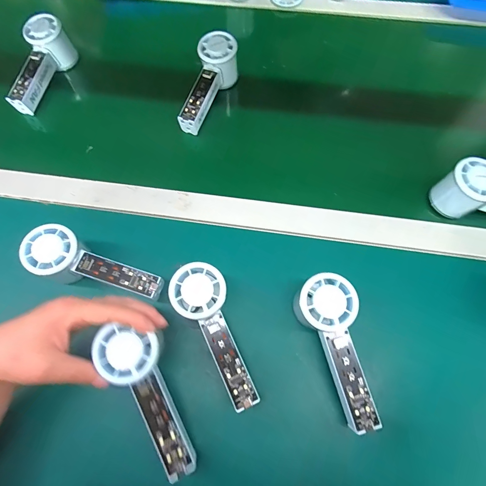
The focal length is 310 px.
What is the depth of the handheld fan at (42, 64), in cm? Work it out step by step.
Endpoints: (63, 28), (5, 99)
True size ~ 14.4 cm
Size in pixels = sqrt((63 - 5)**2 + (99 - 28)**2) = 92 px
Depth = focal length * true size / size in pixels = 310 * 14.4 / 92 = 48.5 cm
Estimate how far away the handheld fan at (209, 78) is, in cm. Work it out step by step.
Endpoints: (226, 31), (196, 135)
True size ~ 16.5 cm
Size in pixels = sqrt((226 - 196)**2 + (135 - 31)**2) = 108 px
Depth = focal length * true size / size in pixels = 310 * 16.5 / 108 = 47.4 cm
